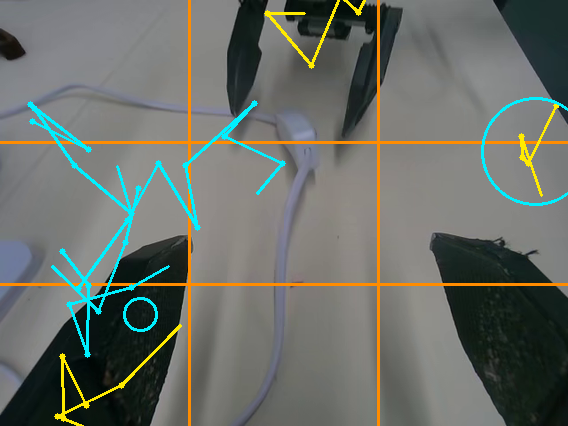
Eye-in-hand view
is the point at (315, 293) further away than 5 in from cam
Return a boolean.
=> True
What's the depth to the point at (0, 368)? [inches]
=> Approx. 6.4 in.
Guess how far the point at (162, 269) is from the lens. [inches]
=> Approx. 3.1 in.
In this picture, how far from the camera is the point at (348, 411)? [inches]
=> Approx. 5.5 in.
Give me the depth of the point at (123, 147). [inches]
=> Approx. 10.3 in.
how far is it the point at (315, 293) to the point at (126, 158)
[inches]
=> Approx. 6.8 in.
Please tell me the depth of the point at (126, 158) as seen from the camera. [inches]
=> Approx. 9.9 in.
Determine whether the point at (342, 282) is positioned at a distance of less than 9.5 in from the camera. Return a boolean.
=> True
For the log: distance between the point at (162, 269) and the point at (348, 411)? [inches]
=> Approx. 4.1 in.
